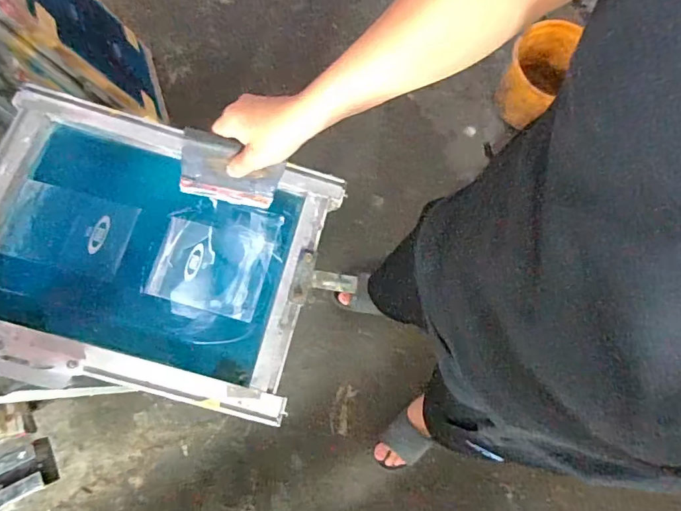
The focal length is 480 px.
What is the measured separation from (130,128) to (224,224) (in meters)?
0.205

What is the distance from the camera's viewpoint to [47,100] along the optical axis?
0.704 m

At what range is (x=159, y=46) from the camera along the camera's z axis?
152.6 cm

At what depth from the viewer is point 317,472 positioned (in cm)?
127.4

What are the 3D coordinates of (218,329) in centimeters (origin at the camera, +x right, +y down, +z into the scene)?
(-17.4, 10.5, 67.9)

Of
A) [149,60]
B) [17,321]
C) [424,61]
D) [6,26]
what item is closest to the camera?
[424,61]

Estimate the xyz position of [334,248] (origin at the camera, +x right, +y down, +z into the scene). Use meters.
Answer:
(-0.019, -0.021, 1.420)

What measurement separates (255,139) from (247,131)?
12mm

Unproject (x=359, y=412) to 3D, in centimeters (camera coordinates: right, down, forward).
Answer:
(5.2, 43.4, 133.1)

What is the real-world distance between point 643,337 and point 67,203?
0.733 m

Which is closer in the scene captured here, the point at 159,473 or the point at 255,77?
the point at 159,473

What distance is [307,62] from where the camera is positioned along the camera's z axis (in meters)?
1.673

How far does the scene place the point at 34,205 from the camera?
0.687 metres

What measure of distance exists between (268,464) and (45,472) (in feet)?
2.850

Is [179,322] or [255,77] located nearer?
[179,322]

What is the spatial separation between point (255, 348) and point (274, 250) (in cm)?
15.0

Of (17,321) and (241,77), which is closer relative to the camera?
(17,321)

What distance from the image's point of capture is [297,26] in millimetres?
1626

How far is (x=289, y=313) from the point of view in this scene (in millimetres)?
680

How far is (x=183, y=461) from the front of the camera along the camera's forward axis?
4.208ft

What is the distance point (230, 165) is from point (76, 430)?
3.591ft

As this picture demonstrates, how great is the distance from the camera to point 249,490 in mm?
1259

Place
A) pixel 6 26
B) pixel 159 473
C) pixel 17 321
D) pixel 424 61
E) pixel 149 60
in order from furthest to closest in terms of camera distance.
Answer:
pixel 149 60 > pixel 159 473 > pixel 6 26 > pixel 17 321 > pixel 424 61
